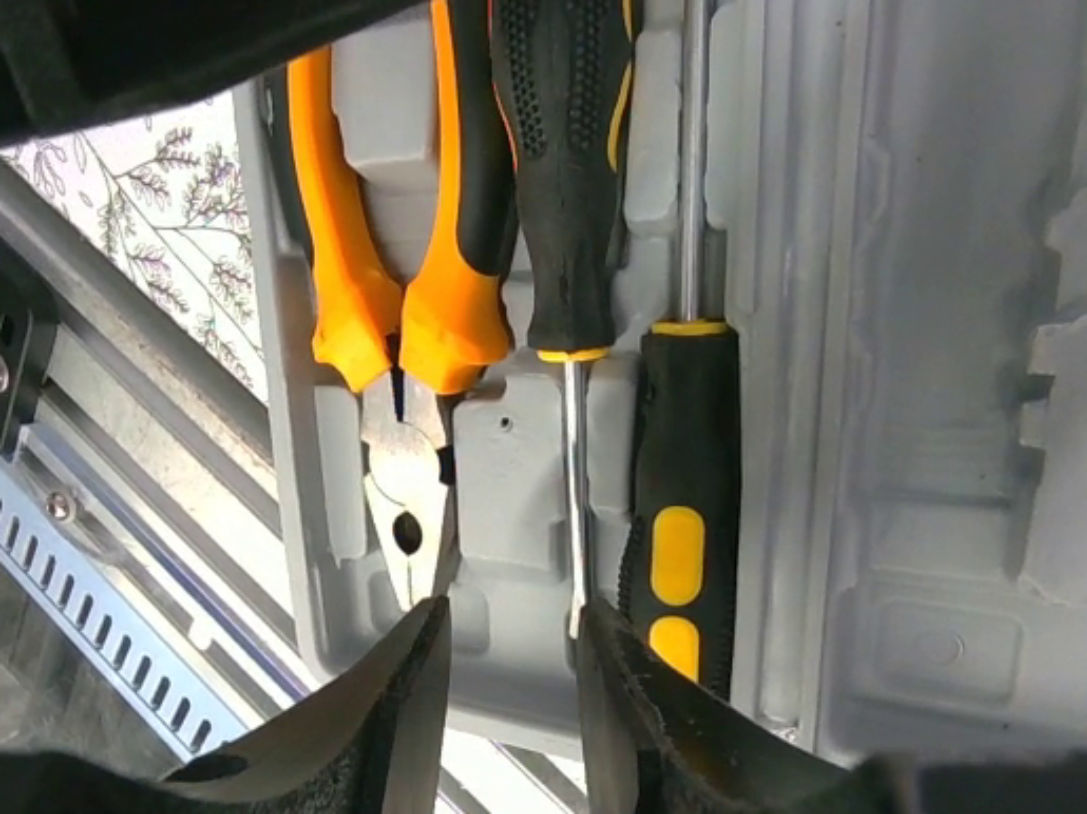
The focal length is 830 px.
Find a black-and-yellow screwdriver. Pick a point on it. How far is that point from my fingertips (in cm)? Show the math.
Where the fingertips would meet: pixel (512, 619), depth ~ 14.9 cm
Black-and-yellow screwdriver: pixel (680, 564), depth ~ 15.9 cm
Ahead = object depth - fingertip depth = 15.9 - 14.9 = 1.0 cm
Right of the fingertips ~ 3.2 cm
Down from the fingertips ~ -0.9 cm
Total distance = sqrt(ahead**2 + right**2 + down**2) = sqrt(1.0**2 + 3.2**2 + (-0.9)**2) = 3.5 cm
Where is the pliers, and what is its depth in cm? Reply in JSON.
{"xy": [446, 325], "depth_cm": 17.2}
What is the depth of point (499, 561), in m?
0.192
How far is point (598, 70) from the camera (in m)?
0.141
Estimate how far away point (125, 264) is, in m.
0.249
